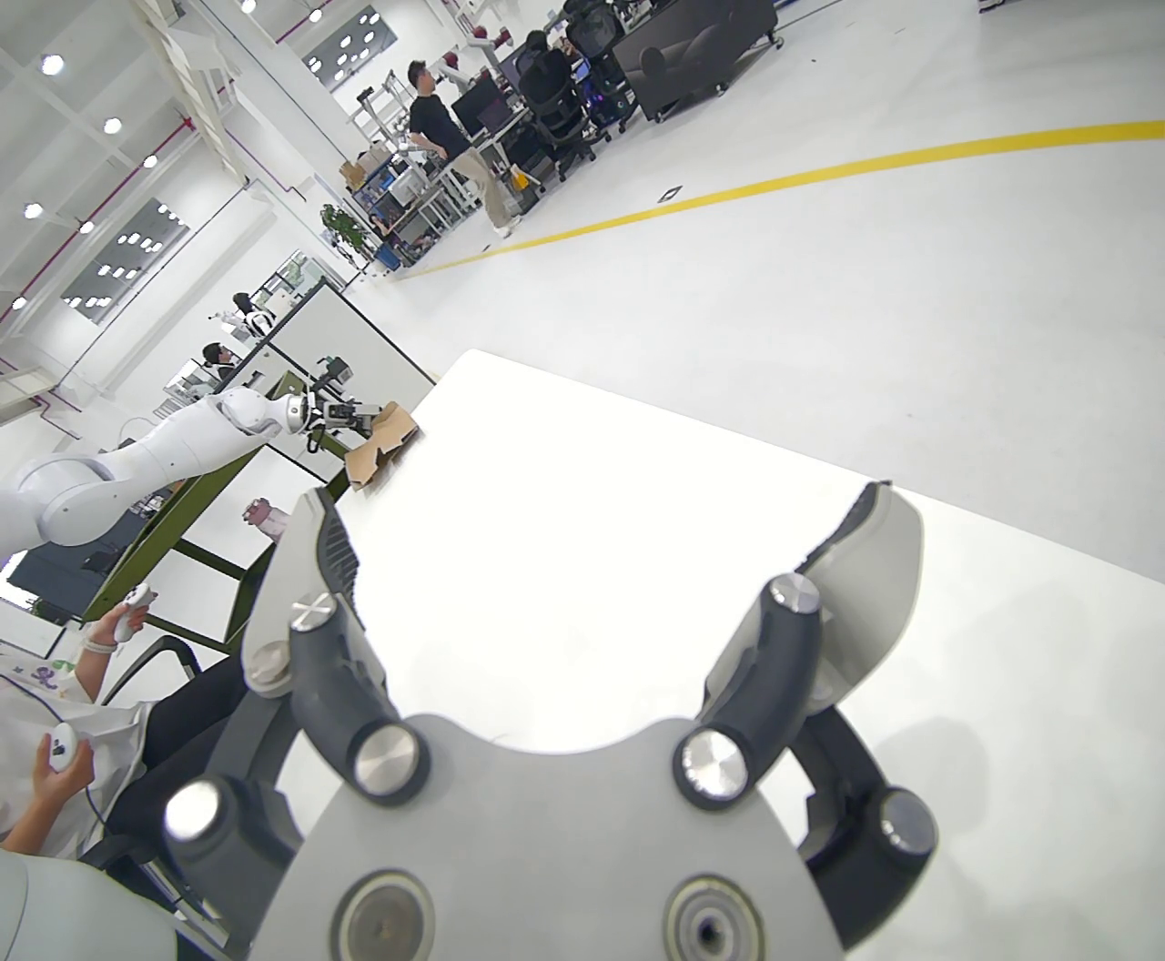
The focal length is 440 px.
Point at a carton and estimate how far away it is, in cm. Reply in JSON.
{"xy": [382, 440], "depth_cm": 75.9}
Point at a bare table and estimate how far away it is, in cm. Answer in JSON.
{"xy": [589, 440], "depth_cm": 45.9}
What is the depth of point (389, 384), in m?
1.620
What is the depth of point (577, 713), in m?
0.287
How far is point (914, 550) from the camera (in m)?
0.075
